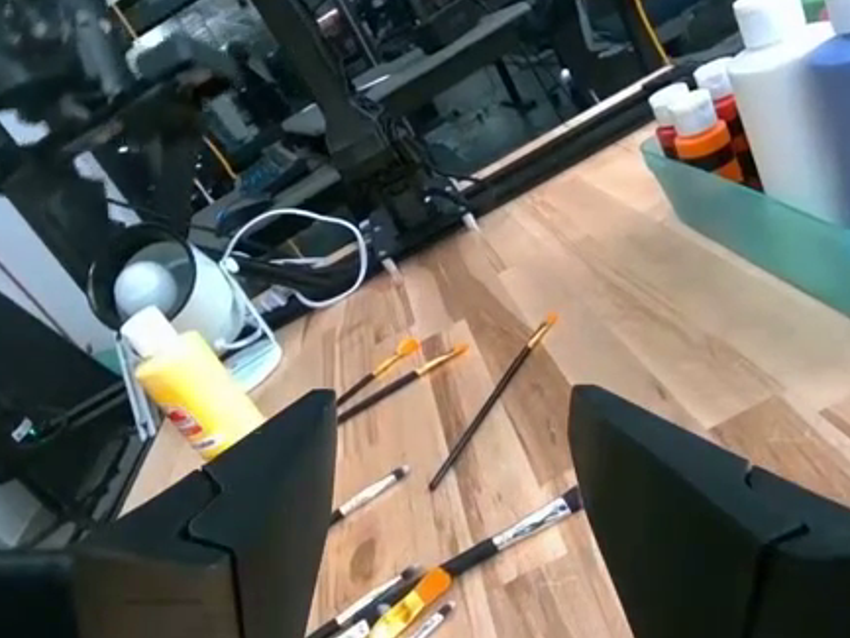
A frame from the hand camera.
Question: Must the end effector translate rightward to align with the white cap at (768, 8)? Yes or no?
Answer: yes

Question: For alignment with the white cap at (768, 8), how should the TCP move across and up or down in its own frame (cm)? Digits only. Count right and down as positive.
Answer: 16, -8

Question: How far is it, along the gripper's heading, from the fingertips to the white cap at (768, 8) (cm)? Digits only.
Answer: 23

